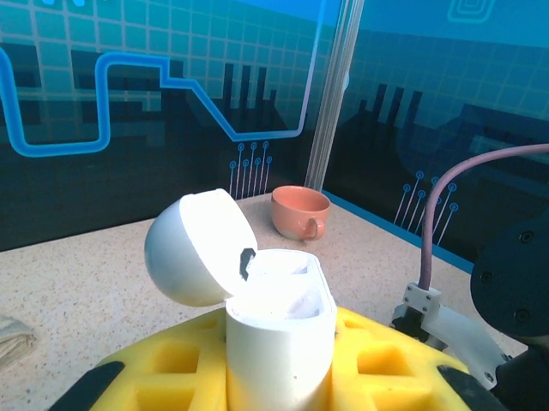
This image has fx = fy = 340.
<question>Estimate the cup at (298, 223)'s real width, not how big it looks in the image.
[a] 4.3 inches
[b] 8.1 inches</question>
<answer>[a] 4.3 inches</answer>
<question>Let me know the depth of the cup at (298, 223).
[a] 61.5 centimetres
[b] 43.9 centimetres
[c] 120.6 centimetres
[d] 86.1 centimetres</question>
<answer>[a] 61.5 centimetres</answer>
